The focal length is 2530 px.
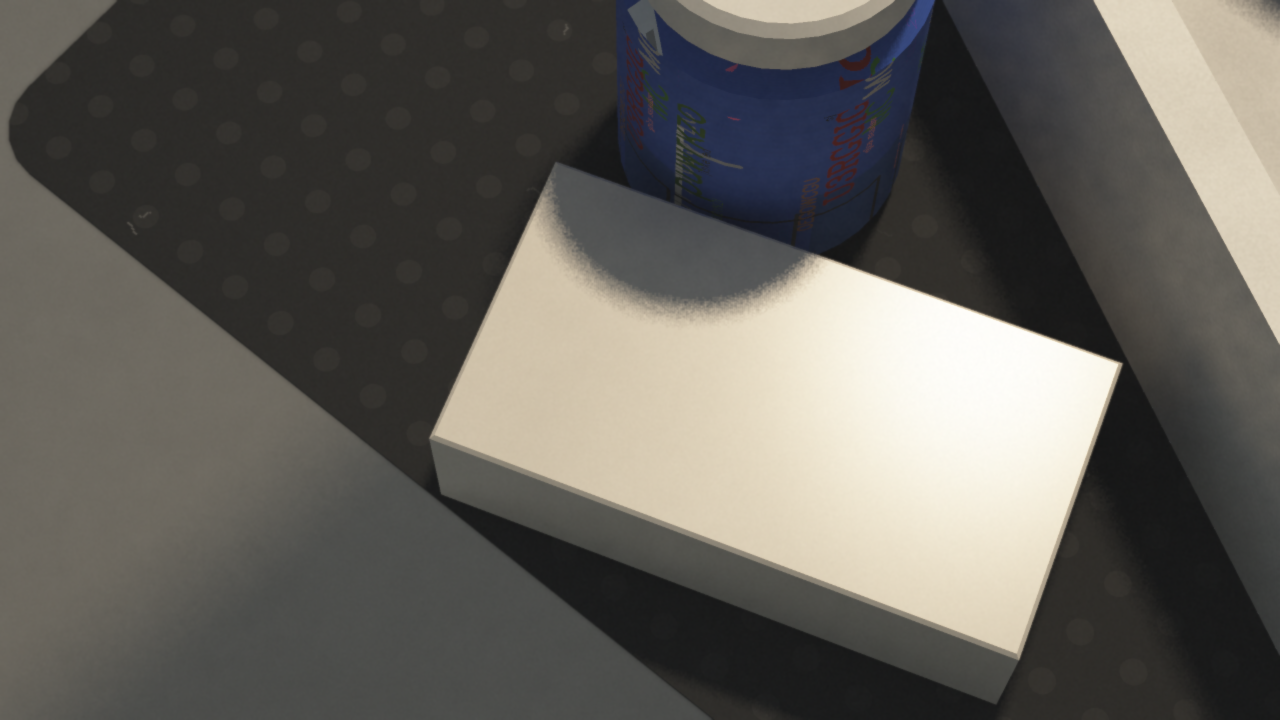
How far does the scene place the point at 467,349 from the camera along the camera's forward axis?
1.725 ft

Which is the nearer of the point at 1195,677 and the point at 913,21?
the point at 913,21

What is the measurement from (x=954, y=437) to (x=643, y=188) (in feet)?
0.288

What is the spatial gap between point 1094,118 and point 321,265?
16.3cm

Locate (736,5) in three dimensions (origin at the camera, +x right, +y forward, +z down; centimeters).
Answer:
(1.7, 44.5, -6.2)

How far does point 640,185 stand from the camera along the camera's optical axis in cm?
52.4

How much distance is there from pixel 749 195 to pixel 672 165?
0.017m

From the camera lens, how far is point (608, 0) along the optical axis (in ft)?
1.829

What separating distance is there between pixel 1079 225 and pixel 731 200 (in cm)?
7.6

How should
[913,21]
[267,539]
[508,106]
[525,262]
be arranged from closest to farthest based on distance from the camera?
1. [913,21]
2. [525,262]
3. [508,106]
4. [267,539]

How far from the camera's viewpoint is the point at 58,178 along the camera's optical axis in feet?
1.774

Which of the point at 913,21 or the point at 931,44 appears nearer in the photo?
the point at 913,21

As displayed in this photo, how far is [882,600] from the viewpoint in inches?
18.51

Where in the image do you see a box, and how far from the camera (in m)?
[774,430], 0.483 m

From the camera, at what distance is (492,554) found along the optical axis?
144.2cm

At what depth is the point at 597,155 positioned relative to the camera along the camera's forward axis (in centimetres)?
54.3

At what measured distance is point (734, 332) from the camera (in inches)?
19.32

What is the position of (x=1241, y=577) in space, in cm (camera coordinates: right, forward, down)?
(12.0, 50.6, 4.3)
